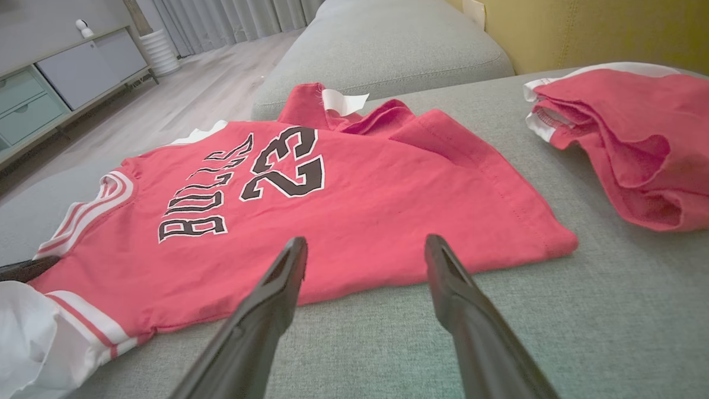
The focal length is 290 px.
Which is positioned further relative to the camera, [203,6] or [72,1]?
[203,6]

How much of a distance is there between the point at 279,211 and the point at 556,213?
0.198 metres

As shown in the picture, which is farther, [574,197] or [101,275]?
[101,275]

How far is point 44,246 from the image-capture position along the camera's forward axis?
10.16 inches

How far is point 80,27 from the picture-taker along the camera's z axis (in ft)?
7.787

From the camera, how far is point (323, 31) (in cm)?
90.7

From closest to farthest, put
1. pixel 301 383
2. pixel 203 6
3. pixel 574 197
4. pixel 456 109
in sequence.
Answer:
pixel 301 383
pixel 574 197
pixel 456 109
pixel 203 6

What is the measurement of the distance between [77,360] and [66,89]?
2.554 m

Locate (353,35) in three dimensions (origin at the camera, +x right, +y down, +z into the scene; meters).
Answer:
(-0.003, -0.408, 0.756)

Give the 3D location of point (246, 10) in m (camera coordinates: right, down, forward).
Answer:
(-1.159, -2.030, 3.285)

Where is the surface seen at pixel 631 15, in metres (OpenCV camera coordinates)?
(0.403, -0.270, 0.412)

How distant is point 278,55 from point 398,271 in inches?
106.96

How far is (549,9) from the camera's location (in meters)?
0.471

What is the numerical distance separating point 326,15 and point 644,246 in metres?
1.275

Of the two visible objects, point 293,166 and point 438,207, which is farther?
point 293,166

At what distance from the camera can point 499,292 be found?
0.156 metres

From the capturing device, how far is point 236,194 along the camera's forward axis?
0.879 feet

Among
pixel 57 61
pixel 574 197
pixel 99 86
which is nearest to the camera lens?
pixel 574 197

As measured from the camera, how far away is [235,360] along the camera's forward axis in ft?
0.201

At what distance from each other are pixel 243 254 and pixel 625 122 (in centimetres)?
25.6

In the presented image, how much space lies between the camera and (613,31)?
42.8cm

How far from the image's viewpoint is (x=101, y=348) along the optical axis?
166 millimetres
